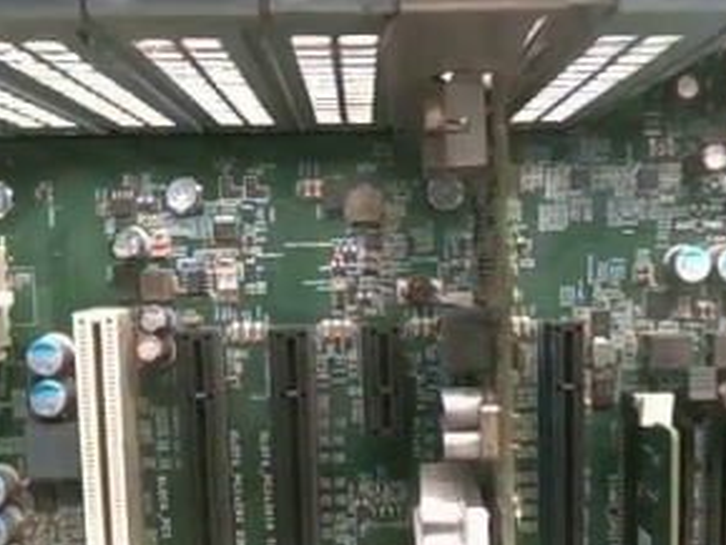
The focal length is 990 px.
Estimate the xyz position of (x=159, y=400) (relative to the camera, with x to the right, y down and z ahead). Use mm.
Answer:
(-47, 30, 230)

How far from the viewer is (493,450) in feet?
0.530

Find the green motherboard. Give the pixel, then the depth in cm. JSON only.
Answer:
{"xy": [312, 257], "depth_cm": 23.1}

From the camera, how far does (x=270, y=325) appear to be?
0.758ft

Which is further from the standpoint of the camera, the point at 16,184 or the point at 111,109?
the point at 16,184

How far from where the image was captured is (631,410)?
224mm

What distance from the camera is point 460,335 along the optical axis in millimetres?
175

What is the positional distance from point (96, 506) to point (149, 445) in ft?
0.062

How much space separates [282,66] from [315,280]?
0.085 m

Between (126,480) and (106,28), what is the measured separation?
0.407 ft

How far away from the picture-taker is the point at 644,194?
0.754ft

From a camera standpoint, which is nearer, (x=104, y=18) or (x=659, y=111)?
(x=104, y=18)

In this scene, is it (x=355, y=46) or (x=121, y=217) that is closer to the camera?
(x=355, y=46)

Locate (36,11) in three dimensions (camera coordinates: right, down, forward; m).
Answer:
(-0.038, -0.030, 0.121)

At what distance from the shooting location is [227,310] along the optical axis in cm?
23.1

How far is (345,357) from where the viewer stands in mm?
231

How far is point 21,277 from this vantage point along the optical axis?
0.759ft

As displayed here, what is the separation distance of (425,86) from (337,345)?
8.0 centimetres
